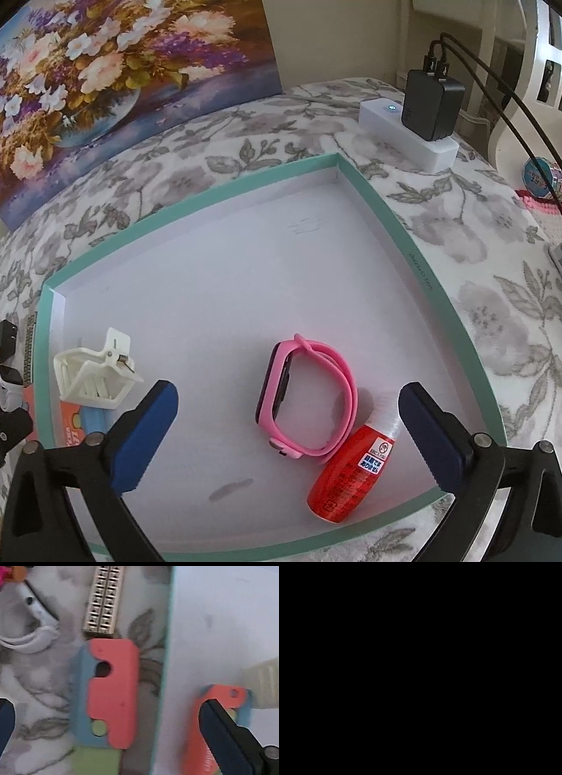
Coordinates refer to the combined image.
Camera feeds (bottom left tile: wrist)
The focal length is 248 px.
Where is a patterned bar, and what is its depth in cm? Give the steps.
Position in the image: (106, 588)
Edge pixels: (90, 587), (121, 592)
Size in the image = √((121 - 90)² + (592 - 587)²) = 31 px
Actual size ≈ 2.3 cm
Depth = focal length · actual size / size in the image = 248 · 2.3 / 31 = 18.4 cm
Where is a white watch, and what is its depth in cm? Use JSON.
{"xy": [22, 618], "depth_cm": 18.9}
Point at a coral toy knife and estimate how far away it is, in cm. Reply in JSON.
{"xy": [106, 708], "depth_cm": 14.6}
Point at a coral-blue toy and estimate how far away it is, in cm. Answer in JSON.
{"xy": [195, 755], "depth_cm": 13.3}
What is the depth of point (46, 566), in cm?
20.2
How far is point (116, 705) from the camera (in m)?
0.146
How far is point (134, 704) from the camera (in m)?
0.148
